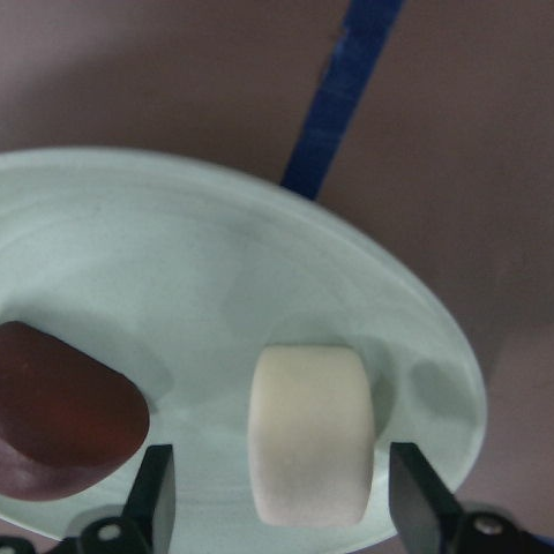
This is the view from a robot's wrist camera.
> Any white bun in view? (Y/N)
Y
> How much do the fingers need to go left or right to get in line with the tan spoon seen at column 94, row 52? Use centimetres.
There isn't a tan spoon in this view.
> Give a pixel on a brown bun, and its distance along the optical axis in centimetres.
column 39, row 412, 15.6 cm
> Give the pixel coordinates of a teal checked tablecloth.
I can't tell, because I don't see any teal checked tablecloth.
